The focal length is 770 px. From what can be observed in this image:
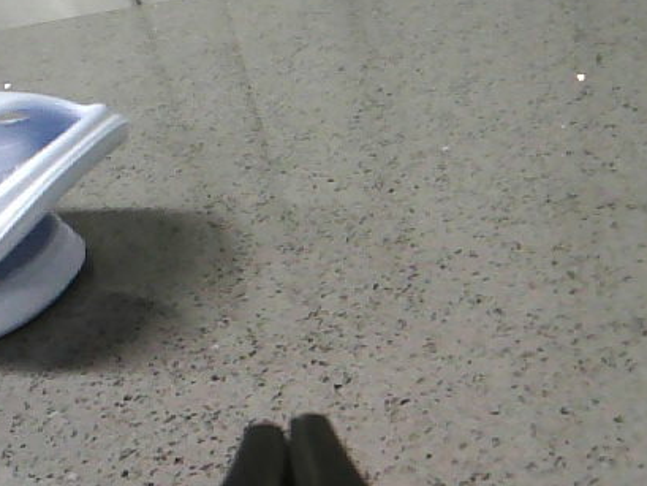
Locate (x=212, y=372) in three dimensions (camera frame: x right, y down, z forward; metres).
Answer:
(-0.039, 0.045, 0.267)

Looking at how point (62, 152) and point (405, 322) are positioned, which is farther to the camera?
point (405, 322)

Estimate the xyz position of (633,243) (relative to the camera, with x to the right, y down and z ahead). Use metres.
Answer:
(0.106, 0.000, 0.271)

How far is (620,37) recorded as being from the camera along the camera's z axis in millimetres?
390

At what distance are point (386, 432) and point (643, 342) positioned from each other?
0.265 feet

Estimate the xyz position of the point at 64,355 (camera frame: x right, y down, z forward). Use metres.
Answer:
(-0.100, 0.043, 0.294)

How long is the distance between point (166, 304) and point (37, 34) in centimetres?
42.3

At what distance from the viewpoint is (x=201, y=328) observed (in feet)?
0.946

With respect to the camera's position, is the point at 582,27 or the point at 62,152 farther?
the point at 582,27

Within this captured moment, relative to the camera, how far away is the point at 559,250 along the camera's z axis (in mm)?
276

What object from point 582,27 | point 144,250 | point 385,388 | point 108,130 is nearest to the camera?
point 385,388

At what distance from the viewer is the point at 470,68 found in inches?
15.90

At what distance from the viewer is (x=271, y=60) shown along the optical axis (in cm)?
47.4

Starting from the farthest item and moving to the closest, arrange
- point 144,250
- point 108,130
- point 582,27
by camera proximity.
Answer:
point 582,27
point 144,250
point 108,130

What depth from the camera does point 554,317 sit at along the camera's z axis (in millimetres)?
252

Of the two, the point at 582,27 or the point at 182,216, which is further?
the point at 582,27

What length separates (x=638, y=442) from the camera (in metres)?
0.209

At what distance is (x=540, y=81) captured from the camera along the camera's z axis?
14.76 inches

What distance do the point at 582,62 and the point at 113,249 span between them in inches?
9.38

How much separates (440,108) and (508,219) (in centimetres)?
9.9

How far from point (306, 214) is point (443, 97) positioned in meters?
0.103

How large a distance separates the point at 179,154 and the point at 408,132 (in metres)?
0.122

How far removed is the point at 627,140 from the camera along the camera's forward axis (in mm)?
320
